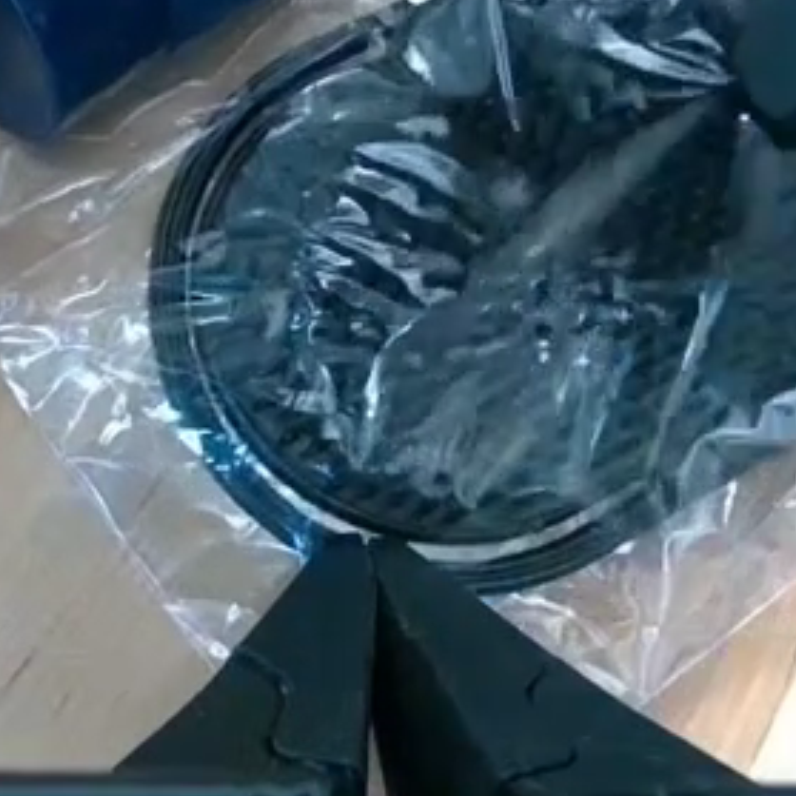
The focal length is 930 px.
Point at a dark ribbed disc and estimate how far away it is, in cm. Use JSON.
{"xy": [520, 298], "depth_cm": 10.9}
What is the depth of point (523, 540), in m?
0.104
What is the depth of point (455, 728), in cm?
6.7
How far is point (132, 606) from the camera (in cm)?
11.3
